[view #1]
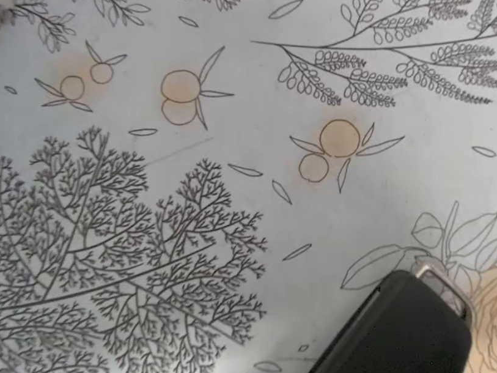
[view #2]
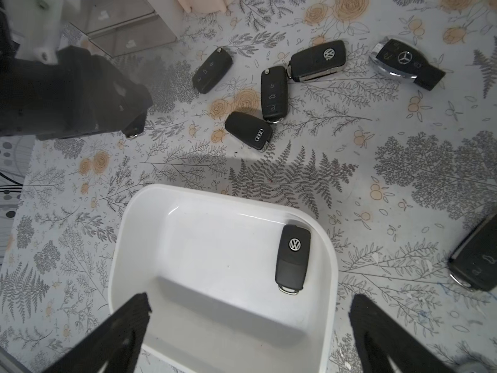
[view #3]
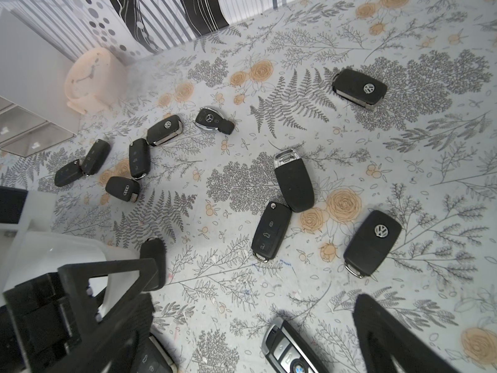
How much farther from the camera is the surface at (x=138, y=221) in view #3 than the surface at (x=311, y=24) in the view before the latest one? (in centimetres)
6.5 cm
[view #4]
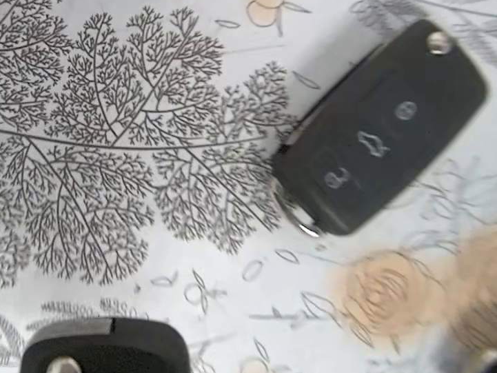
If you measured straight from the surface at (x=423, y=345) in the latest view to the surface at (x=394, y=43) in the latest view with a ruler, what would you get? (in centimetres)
~9.3 cm
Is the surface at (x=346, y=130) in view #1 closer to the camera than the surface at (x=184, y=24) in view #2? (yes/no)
yes
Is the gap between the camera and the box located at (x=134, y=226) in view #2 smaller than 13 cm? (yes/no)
no
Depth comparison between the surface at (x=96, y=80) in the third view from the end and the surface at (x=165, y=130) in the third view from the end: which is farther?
the surface at (x=165, y=130) in the third view from the end
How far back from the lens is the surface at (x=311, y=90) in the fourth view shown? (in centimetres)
~16.4 cm
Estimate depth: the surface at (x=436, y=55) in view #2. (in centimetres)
~22.5 cm
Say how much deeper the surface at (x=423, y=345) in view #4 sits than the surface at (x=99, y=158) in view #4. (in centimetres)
~4.2 cm
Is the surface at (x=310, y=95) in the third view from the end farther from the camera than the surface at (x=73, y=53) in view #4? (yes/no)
yes
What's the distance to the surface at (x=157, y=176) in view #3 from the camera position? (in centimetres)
~35.5 cm
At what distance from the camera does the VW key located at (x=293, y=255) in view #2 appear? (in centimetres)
~22.8 cm
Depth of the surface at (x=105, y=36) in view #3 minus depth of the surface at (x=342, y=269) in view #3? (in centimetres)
~21.2 cm
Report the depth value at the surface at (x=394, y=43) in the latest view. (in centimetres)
~15.7 cm
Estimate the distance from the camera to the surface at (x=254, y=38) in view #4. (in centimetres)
~15.6 cm
